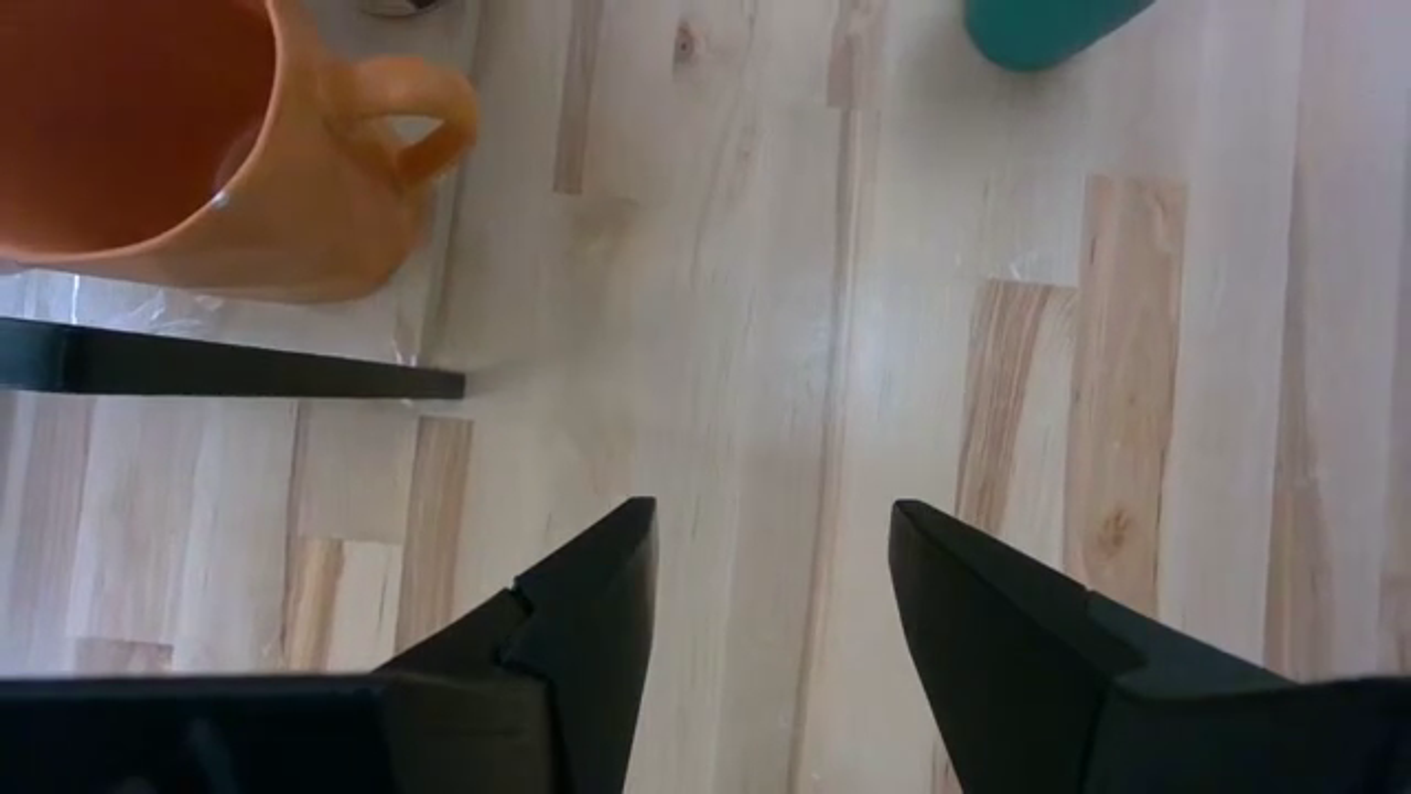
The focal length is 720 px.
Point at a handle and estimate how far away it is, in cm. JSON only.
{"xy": [400, 87], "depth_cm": 16.5}
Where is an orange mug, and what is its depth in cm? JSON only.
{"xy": [237, 100], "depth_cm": 22.9}
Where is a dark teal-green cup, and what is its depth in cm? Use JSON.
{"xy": [1030, 34], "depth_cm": 26.8}
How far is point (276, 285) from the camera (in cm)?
19.4
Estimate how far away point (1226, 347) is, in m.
0.293
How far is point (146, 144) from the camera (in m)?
0.204
